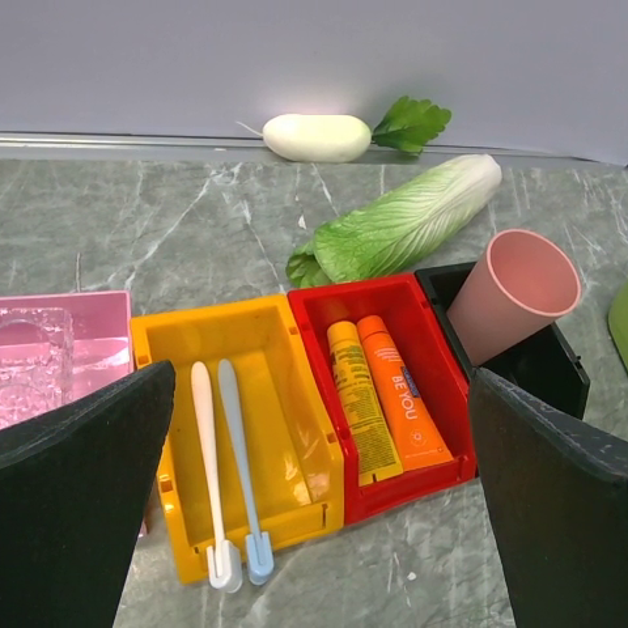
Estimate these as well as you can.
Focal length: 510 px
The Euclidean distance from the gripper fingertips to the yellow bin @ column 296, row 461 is 293 mm.
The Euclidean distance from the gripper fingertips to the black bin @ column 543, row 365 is 394 mm.
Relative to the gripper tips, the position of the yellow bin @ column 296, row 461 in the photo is lower.
